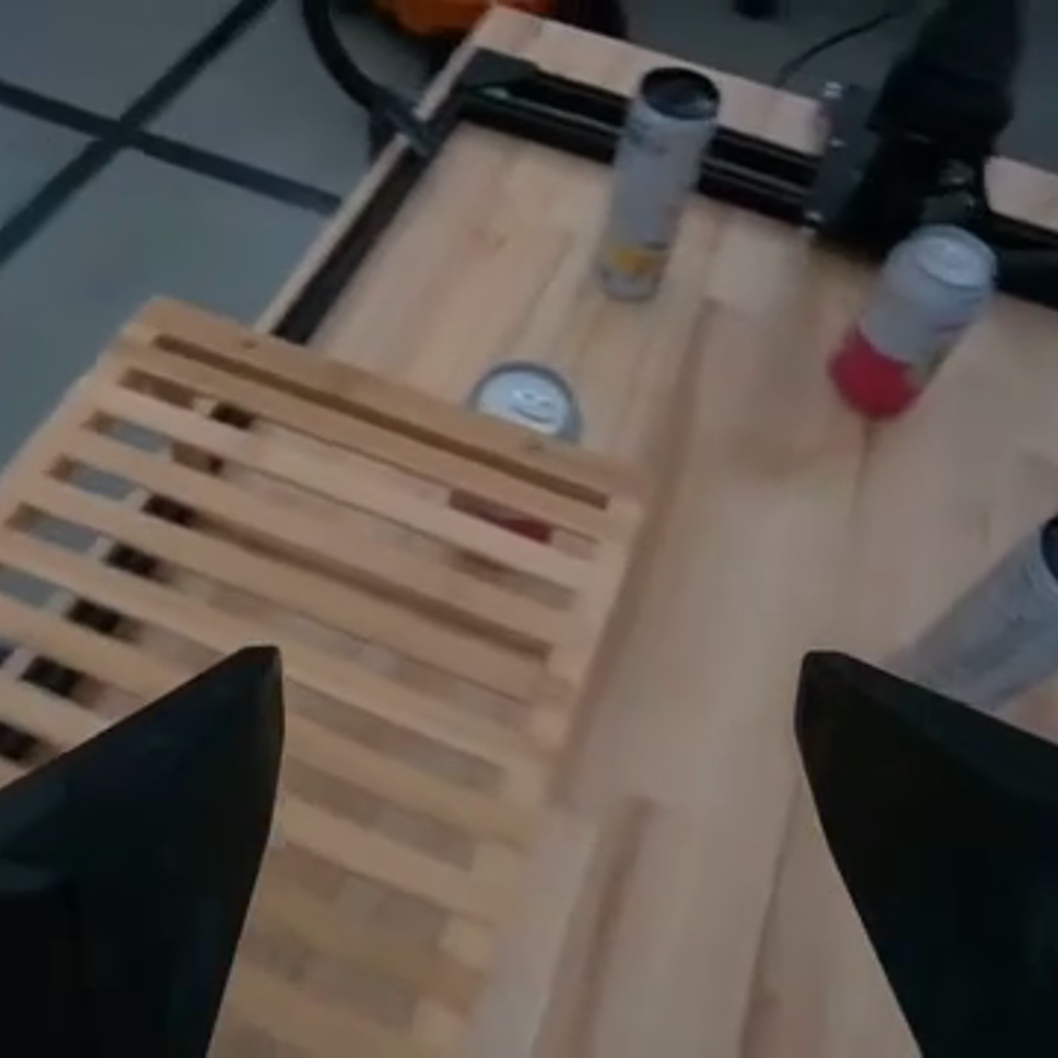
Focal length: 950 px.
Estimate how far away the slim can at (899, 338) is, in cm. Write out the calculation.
Real span ≈ 13.3 cm
Edges: (853, 407), (969, 234)
Apparent span = sqrt((969 - 853)^2 + (407 - 234)^2) = 208 px
Depth = focal length * real span / apparent span = 950 * 13.3 / 208 = 60.7 cm
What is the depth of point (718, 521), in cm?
62.0
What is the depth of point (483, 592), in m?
0.383
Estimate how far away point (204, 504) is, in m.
0.392
